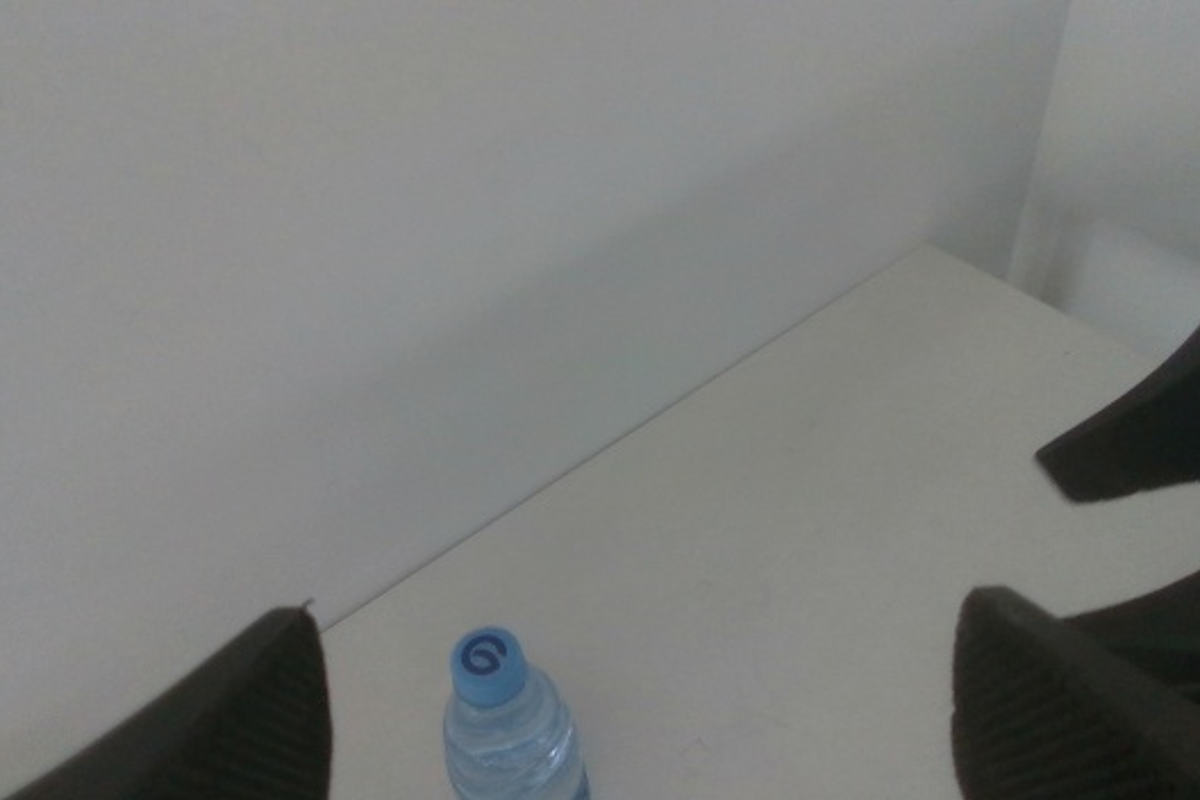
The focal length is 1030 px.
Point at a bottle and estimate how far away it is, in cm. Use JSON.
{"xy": [512, 748], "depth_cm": 45.3}
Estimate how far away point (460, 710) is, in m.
0.451
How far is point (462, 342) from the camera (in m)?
0.615
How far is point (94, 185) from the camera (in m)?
0.427
